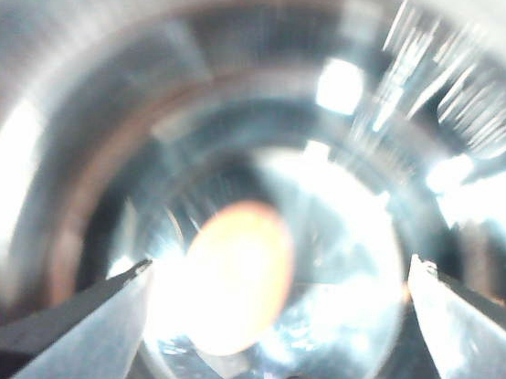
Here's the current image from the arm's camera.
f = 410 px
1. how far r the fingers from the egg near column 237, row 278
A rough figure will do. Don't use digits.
Four inches
